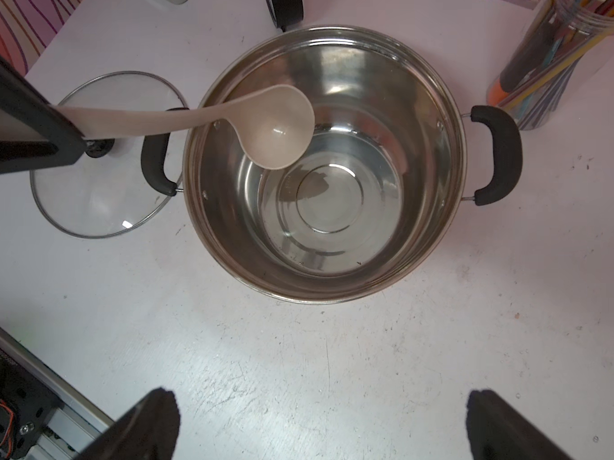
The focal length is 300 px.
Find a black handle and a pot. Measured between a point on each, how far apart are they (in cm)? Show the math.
Black handle: pixel (490, 115), depth ≈ 26.5 cm
Pot: pixel (322, 230), depth ≈ 39.2 cm
Gap in the image plane ≈ 17.6 cm
Depth gap = 39.2 - 26.5 = 12.7 cm
Distance = sqrt(gap in the image plane^2 + depth gap^2) = sqrt(17.6^2 + 12.7^2) = 21.7 cm
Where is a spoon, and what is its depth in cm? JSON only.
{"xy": [271, 117], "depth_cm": 33.9}
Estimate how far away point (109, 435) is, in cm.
7.0
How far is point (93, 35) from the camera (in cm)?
49.7
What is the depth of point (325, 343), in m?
0.358
